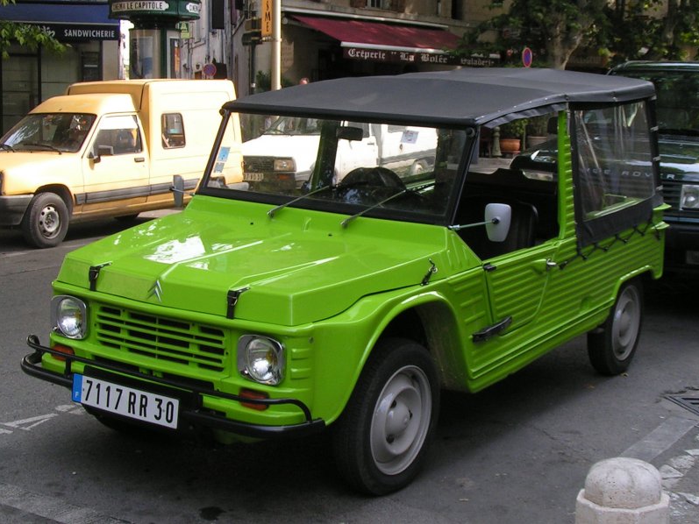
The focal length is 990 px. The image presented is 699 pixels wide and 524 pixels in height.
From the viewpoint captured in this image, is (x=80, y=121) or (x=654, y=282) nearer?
(x=654, y=282)

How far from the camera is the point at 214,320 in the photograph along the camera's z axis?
415cm

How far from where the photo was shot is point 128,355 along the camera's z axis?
175 inches

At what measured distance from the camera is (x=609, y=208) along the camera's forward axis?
636 centimetres

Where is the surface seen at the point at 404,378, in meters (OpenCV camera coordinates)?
(0.26, 0.55, 4.63)

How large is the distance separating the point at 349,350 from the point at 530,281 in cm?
165

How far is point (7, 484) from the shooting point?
472 centimetres

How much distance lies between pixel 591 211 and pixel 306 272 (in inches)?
94.8

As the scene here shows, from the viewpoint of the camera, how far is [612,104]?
6402 mm

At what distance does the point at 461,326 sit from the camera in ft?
15.9

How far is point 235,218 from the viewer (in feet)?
18.2

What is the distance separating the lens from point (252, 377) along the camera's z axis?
162 inches

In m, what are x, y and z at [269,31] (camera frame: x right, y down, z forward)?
(-1.57, -4.51, 19.49)

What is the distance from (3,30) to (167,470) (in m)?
13.9

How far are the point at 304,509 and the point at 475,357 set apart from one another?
1.18 m

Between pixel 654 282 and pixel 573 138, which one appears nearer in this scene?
pixel 573 138

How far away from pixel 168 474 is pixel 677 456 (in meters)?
2.70

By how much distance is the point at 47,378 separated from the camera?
467 cm

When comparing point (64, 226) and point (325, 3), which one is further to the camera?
point (325, 3)

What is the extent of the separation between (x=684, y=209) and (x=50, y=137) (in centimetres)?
825

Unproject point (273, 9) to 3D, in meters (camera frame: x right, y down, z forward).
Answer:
(-1.47, -4.87, 19.14)

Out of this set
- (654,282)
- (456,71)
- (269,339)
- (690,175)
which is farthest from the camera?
(654,282)

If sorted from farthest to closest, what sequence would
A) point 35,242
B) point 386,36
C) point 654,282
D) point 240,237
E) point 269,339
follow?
point 386,36, point 35,242, point 654,282, point 240,237, point 269,339
